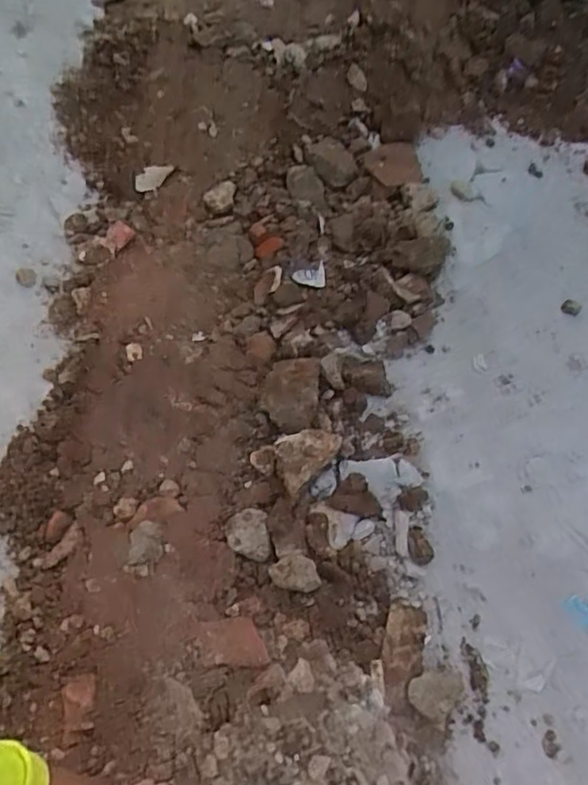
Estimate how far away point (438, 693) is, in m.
0.998
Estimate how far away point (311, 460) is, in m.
1.137
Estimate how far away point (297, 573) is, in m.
1.051
